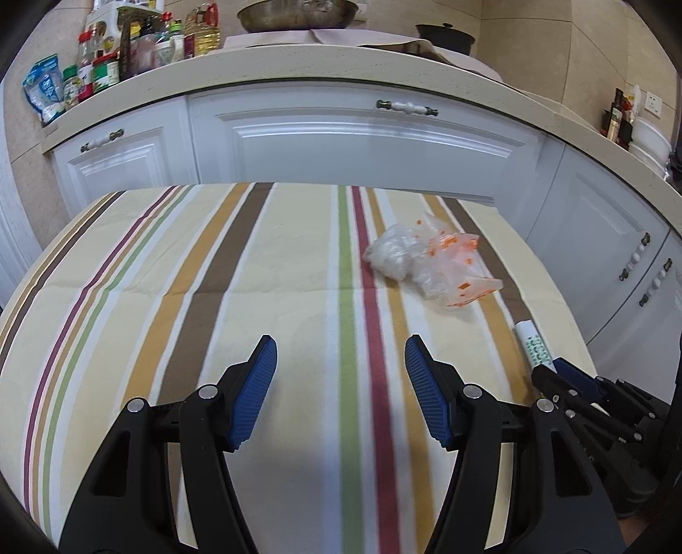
**What's the depth to the spot at pixel (x=559, y=187)? Roughly is fine.**
18 inches

**What is the range offset of the spot at pixel (x=181, y=192) behind the spot at pixel (x=323, y=372)? Roughly is fine.**
7 inches

**Which has the lower depth value, the spot at pixel (x=313, y=462) or the spot at pixel (x=180, y=107)?**
the spot at pixel (x=313, y=462)

